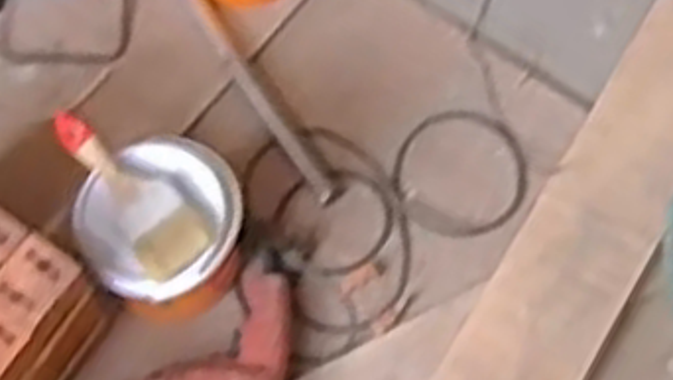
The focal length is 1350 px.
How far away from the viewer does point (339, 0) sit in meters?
1.666

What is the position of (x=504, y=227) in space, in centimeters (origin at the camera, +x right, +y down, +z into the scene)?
(19.4, 4.3, 155.2)

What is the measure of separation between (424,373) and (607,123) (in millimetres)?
354

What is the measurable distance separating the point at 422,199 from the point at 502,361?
216 mm

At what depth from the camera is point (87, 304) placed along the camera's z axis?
1.393 metres

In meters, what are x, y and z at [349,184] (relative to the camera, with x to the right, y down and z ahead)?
(0.015, -0.007, 1.584)

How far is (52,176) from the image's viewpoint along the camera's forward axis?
5.083 ft

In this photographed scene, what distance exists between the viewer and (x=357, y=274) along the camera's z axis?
154.4cm

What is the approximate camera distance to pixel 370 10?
166.8cm

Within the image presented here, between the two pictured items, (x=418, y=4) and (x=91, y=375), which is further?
(x=418, y=4)

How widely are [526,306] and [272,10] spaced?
1.562ft

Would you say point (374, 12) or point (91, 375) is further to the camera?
point (374, 12)

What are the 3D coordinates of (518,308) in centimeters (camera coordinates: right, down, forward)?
(20.4, 13.2, 150.5)

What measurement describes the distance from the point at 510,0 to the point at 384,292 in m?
0.421

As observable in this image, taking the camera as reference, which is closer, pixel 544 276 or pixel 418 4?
pixel 544 276

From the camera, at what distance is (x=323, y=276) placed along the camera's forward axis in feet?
5.066

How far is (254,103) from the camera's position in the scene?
1.615 metres

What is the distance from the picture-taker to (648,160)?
152.0cm

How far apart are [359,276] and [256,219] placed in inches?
5.30

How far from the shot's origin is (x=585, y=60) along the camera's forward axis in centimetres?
165.0

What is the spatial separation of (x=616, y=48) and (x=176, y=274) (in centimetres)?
64.0
